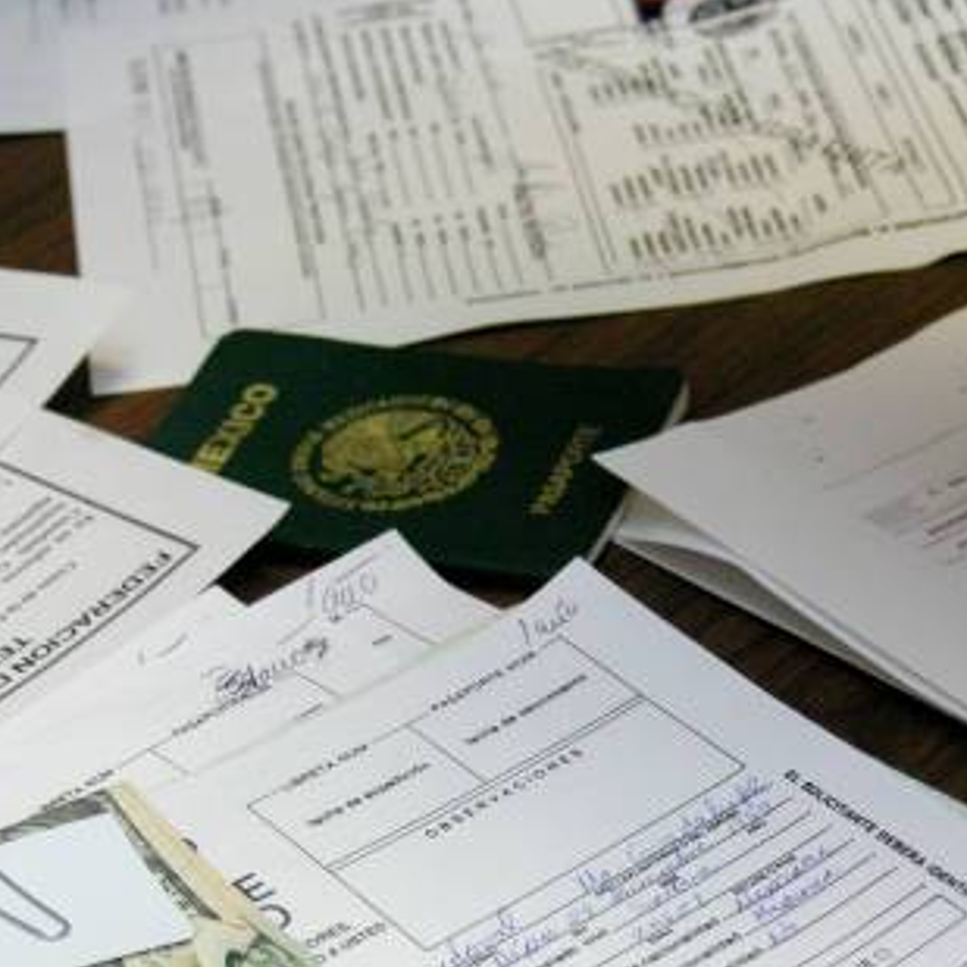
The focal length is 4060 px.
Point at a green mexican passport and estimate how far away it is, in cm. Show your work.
Location: (420, 445)
Edge pixels: (164, 420), (671, 420)
Apparent span = 671 - 164 = 507 px
Physical span ≈ 12.5 cm
Distance = focal length × physical span / apparent span = 4060 × 12.5 / 507 = 100.1 cm
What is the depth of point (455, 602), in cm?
93.8
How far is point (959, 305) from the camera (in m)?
1.04
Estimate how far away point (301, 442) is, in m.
1.00
